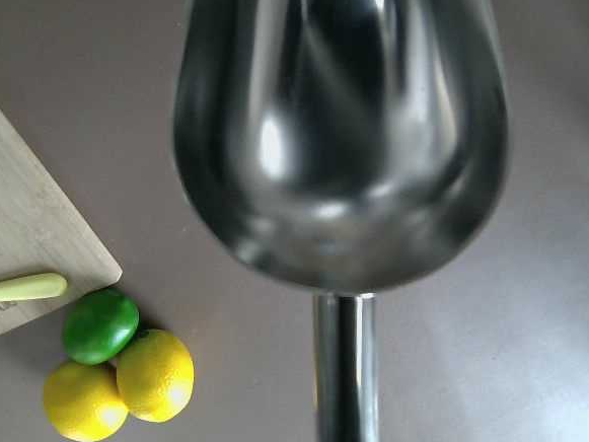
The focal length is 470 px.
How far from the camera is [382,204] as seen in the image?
131 mm

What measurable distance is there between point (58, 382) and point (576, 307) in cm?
50.6

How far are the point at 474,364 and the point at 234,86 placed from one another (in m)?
0.47

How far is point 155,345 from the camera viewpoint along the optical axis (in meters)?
0.40

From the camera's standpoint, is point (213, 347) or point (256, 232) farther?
point (213, 347)

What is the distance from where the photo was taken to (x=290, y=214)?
13.0cm

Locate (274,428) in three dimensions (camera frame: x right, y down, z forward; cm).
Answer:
(-2.2, 23.0, 52.1)

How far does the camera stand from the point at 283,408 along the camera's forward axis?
1.665 feet

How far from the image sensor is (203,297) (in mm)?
428

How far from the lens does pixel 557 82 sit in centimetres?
36.9

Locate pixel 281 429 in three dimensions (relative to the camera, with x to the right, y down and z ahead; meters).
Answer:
(-0.015, 0.233, 0.523)

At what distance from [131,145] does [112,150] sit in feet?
0.05

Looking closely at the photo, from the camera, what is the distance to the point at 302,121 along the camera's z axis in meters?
0.13

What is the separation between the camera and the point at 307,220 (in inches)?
5.08

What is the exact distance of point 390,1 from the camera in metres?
0.15

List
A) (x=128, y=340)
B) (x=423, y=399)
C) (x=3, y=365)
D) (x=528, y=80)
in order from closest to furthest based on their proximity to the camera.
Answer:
(x=528, y=80) < (x=128, y=340) < (x=3, y=365) < (x=423, y=399)

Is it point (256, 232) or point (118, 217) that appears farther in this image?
point (118, 217)

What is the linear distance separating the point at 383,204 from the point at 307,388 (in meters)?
0.41

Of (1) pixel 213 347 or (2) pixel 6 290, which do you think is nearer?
(2) pixel 6 290

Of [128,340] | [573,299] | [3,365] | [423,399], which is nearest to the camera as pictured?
[128,340]

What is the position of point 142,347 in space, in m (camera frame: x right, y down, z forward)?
(-0.127, 0.106, 0.395)

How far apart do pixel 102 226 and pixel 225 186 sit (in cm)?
28.5

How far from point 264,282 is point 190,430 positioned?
0.20m
